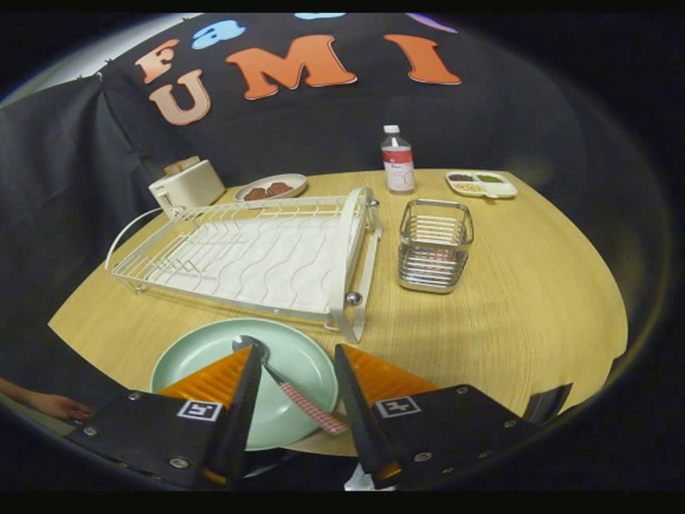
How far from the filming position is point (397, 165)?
476 millimetres

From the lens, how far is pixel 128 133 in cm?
72.2

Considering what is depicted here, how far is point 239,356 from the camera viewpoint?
4.82 inches

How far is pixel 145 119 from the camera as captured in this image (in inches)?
26.55

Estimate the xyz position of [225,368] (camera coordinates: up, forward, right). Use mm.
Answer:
(-64, 106, -55)

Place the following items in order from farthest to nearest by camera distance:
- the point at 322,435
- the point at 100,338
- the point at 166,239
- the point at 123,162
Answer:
1. the point at 123,162
2. the point at 166,239
3. the point at 100,338
4. the point at 322,435

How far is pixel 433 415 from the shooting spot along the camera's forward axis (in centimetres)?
6.7

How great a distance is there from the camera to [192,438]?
46 mm

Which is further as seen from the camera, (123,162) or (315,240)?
(123,162)

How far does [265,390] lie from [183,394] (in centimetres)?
16.5

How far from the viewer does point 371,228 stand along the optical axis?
0.409 meters

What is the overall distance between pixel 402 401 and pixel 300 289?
0.272m

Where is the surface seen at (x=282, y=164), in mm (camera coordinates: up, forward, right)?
(353, 778, -186)

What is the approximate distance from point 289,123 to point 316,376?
2.492 feet

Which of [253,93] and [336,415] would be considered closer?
[336,415]

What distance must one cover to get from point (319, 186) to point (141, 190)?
2.890 feet

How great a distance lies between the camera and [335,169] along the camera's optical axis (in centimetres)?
75.2

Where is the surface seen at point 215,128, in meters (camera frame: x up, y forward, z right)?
(0.525, 0.706, -0.411)

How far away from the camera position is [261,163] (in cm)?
79.0

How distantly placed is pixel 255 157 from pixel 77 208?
2.663 feet

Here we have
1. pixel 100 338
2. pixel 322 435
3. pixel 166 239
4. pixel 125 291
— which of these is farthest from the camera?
pixel 166 239

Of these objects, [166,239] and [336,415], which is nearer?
[336,415]

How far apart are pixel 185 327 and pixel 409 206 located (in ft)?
1.198
